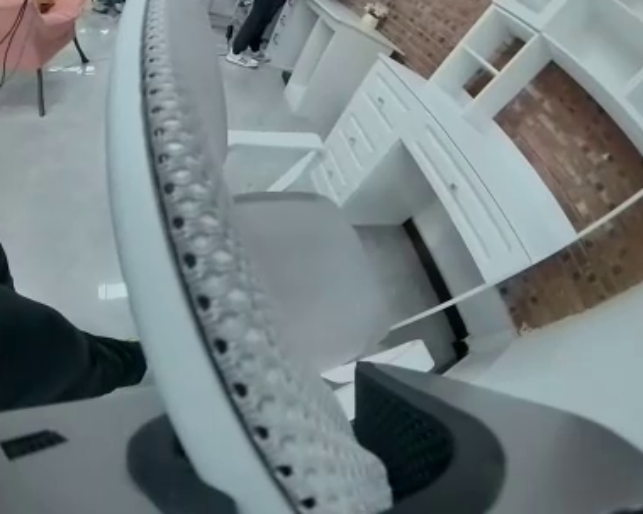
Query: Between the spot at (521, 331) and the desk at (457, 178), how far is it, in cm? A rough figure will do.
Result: 97 cm
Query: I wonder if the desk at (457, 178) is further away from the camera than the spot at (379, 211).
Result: Nope
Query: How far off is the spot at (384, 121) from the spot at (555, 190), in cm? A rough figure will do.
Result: 87 cm
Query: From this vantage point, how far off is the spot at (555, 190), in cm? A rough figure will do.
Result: 90 cm
